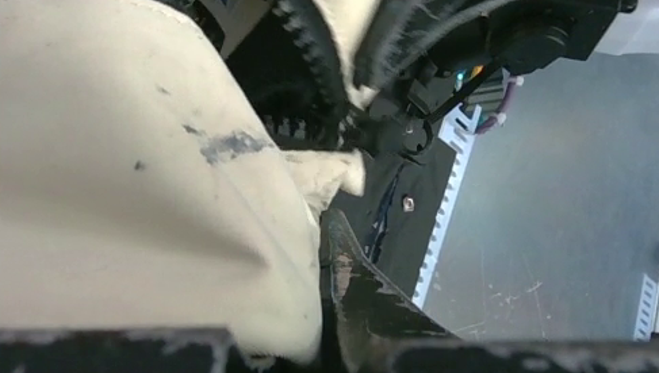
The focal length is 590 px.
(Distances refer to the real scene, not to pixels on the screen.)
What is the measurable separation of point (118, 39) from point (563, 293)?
0.562 m

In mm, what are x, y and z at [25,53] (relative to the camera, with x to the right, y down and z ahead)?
(-32, -14, 60)

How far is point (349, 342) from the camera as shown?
69 mm

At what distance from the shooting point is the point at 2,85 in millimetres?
60

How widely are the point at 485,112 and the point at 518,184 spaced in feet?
0.246

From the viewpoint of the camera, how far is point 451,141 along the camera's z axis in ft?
1.506

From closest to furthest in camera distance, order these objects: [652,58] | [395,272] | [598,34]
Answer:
[598,34] < [395,272] < [652,58]

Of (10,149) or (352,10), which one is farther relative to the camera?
(352,10)

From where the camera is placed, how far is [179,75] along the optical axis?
2.67 inches

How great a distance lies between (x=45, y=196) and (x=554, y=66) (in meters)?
0.568

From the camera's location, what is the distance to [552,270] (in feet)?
1.795

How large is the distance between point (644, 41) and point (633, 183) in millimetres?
370

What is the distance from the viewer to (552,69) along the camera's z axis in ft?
1.838

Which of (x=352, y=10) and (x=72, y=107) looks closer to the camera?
(x=72, y=107)

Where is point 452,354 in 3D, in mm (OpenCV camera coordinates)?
(7, 9, 33)

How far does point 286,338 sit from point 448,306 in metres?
0.398

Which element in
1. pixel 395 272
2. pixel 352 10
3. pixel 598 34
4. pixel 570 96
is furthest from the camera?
pixel 570 96

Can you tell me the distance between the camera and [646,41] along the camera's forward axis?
33.5cm

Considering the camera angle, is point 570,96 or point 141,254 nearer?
point 141,254

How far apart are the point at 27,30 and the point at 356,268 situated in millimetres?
64

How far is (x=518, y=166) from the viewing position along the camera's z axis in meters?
0.517

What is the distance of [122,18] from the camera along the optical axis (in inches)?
2.54

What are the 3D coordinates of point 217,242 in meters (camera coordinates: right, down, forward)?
(-0.013, 0.006, 0.067)
